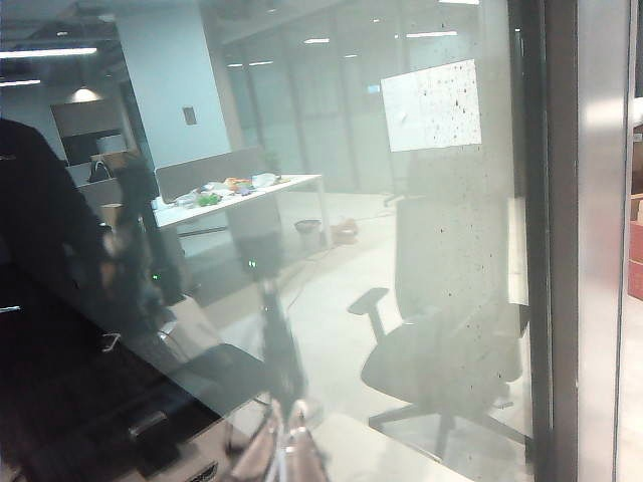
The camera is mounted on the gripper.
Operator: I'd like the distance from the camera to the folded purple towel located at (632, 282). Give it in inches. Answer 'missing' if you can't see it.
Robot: missing
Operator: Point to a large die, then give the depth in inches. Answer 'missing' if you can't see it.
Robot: missing
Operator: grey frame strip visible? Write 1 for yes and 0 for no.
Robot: 1
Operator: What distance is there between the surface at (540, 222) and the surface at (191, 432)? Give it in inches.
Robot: 34.3 in
